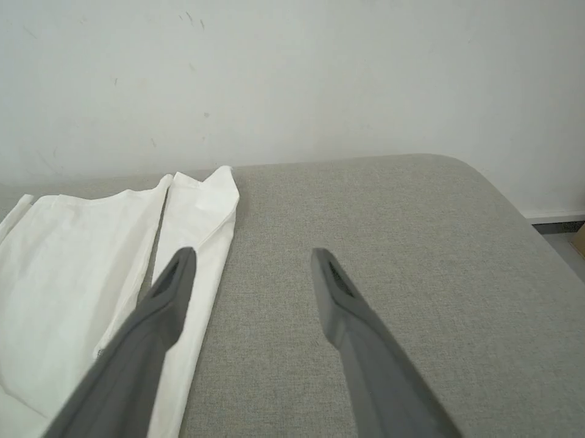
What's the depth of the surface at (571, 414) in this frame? 9.3 in
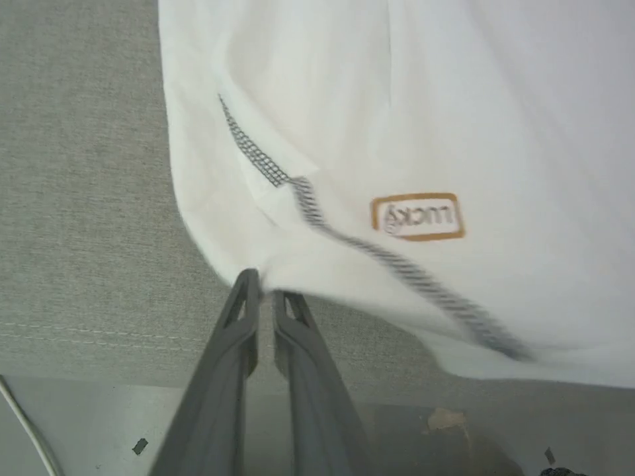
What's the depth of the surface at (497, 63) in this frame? 6.3 in
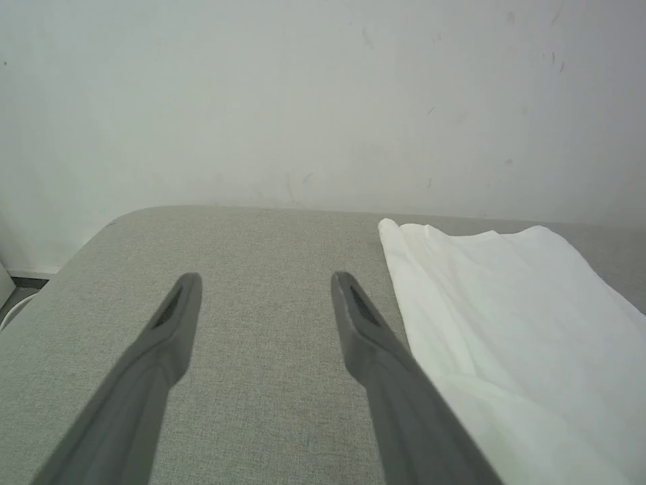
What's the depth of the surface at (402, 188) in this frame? 24.2 in
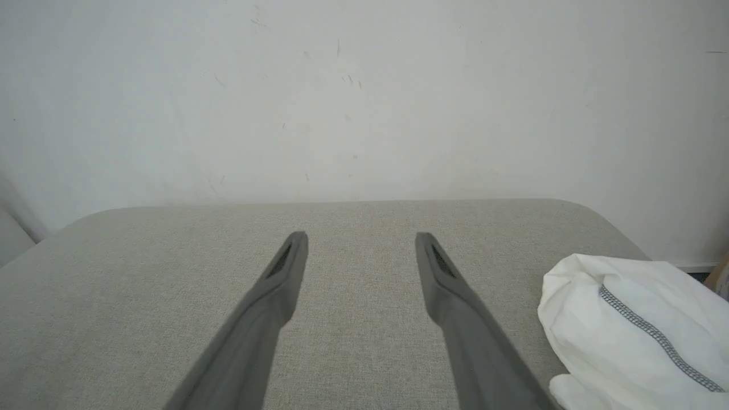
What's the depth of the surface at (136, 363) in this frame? 10.6 in
